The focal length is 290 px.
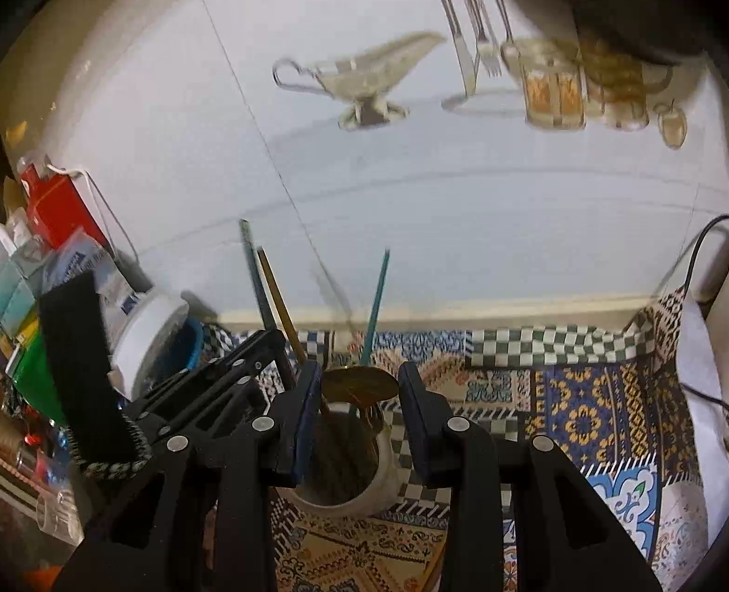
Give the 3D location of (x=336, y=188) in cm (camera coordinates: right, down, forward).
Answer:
(-2.4, -9.6, 24.1)

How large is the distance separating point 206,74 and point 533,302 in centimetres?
40.2

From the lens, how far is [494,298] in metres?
0.292

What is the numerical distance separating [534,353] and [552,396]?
0.055 m

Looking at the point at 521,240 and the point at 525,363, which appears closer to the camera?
the point at 521,240

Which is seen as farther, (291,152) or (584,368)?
(584,368)

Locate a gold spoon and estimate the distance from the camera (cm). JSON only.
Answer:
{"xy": [360, 385], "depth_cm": 12.0}

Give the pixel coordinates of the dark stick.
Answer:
(256,276)

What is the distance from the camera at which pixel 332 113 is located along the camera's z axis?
0.624 feet

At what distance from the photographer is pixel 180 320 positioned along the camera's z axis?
38.0 centimetres

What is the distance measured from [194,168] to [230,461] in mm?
297

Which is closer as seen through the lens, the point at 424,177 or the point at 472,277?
the point at 424,177

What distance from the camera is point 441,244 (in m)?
0.261

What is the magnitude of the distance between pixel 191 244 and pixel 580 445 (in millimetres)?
514

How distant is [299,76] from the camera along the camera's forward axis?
16.9 centimetres

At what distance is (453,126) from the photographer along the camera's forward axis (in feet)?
0.592

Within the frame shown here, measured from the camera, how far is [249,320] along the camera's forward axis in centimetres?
41.1

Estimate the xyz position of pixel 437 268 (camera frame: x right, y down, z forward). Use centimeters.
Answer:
(7.3, -2.8, 28.3)

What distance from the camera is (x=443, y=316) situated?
31.6 centimetres

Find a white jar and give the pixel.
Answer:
[360,485]

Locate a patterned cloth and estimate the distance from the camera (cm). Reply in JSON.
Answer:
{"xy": [573, 402], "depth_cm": 22.5}
